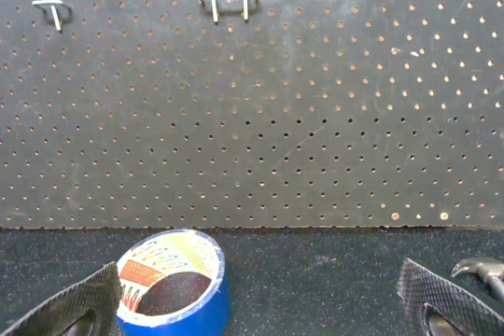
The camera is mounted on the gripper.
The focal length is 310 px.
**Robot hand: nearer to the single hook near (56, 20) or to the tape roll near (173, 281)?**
The tape roll

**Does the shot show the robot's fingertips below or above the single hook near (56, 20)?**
Below

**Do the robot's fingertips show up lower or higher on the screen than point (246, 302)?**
Higher

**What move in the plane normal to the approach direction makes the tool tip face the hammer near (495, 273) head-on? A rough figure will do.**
Right: 20 cm / down: 13 cm

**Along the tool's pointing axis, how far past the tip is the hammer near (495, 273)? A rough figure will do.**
12 cm

